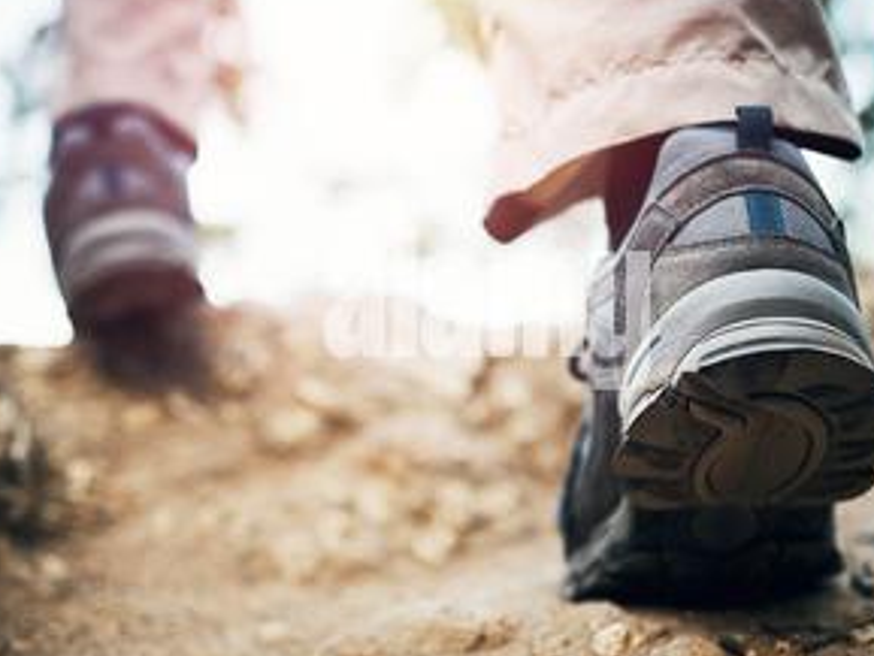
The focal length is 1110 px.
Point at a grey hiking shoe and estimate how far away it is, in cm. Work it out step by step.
Pixel: (724, 385)
Edge pixels: (694, 603), (760, 107)
Size in pixels = √((760 - 694)² + (603 - 107)²) = 500 px
Actual size ≈ 18.5 cm
Distance = focal length × actual size / size in pixels = 1110 × 18.5 / 500 = 41.1 cm
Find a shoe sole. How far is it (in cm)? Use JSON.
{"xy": [757, 400], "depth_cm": 38.3}
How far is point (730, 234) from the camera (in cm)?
40.3
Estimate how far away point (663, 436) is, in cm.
39.6
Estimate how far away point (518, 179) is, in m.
0.44
